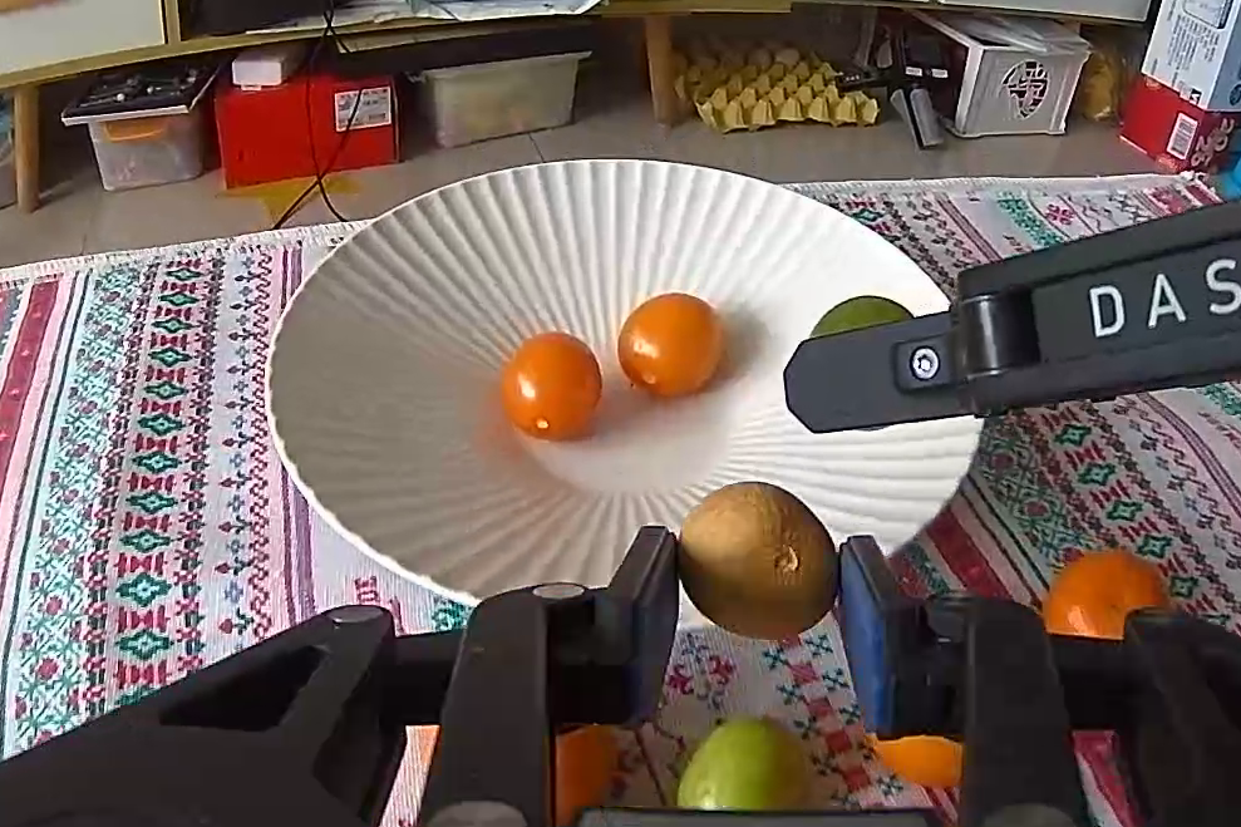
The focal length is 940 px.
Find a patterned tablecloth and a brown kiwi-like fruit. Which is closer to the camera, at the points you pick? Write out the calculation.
Patterned tablecloth: at (31, 423), depth: about 25.3 cm
Brown kiwi-like fruit: at (759, 557), depth: about 14.0 cm
Depths: 14.0 < 25.3
Answer: brown kiwi-like fruit
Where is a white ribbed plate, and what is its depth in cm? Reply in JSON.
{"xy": [383, 360], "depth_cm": 27.0}
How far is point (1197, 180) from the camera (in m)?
0.53
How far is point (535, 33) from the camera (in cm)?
110.7
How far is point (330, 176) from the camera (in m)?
1.04
